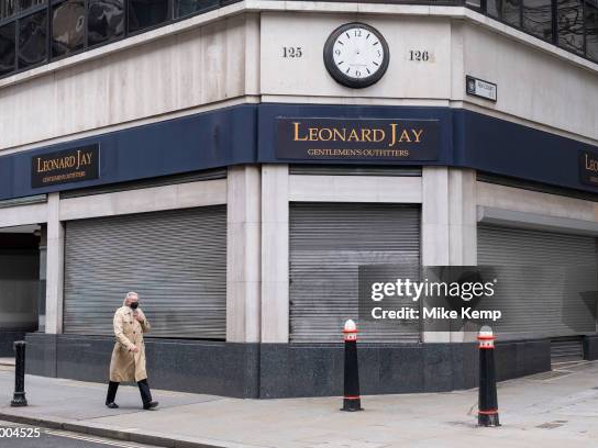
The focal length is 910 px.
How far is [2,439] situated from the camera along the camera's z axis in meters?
11.3

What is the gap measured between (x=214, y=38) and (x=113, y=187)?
3.81m

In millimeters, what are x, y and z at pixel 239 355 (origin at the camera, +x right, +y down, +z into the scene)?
(-980, 2149, 14913)

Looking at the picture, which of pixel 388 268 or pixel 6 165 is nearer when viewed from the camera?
pixel 388 268

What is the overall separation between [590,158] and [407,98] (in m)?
5.64

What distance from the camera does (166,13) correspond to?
16653 millimetres

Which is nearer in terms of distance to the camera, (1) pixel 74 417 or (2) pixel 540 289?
(1) pixel 74 417

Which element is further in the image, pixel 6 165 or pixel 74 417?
pixel 6 165

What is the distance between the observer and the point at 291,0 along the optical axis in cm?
1500

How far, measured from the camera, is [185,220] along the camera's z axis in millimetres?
16388

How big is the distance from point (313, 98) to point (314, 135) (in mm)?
672

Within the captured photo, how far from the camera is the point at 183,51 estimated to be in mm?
16341

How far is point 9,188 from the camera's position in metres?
20.2

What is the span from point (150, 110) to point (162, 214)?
6.38 feet

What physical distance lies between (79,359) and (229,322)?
14.1 ft

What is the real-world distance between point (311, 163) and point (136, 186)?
3979 millimetres

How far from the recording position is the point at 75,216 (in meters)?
18.5

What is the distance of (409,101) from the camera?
15244mm

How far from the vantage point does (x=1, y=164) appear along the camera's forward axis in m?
20.5

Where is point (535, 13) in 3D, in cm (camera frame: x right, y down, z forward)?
(452, -402, 1741)

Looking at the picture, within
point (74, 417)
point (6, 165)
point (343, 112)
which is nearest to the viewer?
point (74, 417)

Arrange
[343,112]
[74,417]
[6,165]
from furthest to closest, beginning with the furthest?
[6,165], [343,112], [74,417]

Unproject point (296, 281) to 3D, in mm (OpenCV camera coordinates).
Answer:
(-45, 948, 14977)
